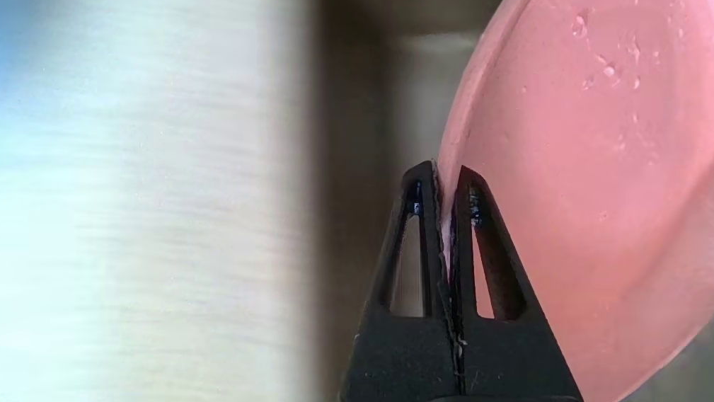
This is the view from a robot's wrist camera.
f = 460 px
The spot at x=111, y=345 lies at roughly two hundred thirteen millimetres from the camera.
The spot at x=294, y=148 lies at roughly two hundred six millimetres from the camera.
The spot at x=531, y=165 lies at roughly one hundred fifty-nine millimetres from the camera.
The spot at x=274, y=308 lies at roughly one hundred ninety-eight millimetres from the camera.
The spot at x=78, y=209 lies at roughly two hundred thirteen millimetres from the camera.
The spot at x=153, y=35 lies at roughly two hundred four millimetres from the camera.
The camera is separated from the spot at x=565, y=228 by one hundred seventy-four millimetres.
